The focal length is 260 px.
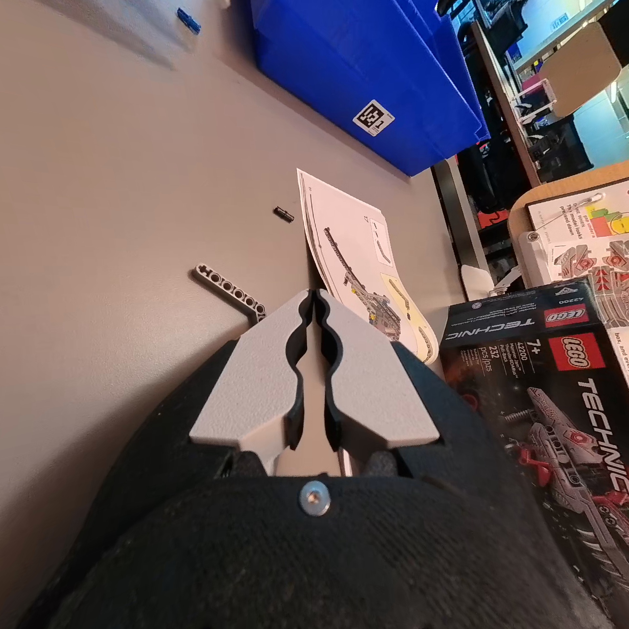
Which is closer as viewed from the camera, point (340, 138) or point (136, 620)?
point (136, 620)

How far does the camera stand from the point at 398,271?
30.7cm

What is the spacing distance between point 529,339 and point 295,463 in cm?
24.8

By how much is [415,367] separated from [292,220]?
164 millimetres

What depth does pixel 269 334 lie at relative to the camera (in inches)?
3.82

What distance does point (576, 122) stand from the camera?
417.9cm

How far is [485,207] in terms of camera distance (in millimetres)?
2067

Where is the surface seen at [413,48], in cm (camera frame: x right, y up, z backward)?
(8.5, 22.6, -22.5)

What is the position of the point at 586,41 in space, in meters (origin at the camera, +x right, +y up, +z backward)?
(1.293, 1.297, -1.254)

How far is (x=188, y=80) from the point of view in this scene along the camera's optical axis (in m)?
0.184

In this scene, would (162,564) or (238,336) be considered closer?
(162,564)

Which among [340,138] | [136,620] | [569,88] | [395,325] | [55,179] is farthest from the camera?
[569,88]

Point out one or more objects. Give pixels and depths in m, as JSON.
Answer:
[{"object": "blue pin", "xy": [188, 21], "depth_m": 0.191}, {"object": "blue bin", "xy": [357, 68], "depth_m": 0.239}, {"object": "open instruction booklet", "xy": [357, 272], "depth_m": 0.241}, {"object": "black set box", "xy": [527, 391], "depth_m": 0.254}, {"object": "black pin", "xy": [284, 214], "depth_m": 0.206}, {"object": "grey bent beam", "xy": [231, 289], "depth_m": 0.157}]

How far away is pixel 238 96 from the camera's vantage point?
212mm

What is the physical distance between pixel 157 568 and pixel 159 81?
0.788 ft

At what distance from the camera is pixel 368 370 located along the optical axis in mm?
83

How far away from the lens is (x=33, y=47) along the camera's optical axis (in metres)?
0.129

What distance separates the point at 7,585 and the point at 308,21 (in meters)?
0.346
